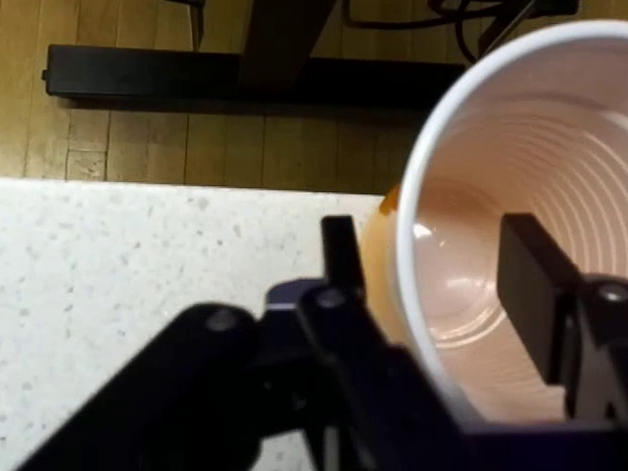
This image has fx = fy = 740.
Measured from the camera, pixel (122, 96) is 103.3 cm away.
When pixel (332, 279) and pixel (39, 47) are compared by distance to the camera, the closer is pixel (332, 279).
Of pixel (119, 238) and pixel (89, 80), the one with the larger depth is pixel (89, 80).
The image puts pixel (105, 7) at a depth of 110.6 cm.
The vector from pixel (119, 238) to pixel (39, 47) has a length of 95.3 cm.
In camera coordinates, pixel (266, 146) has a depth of 111.6 cm.
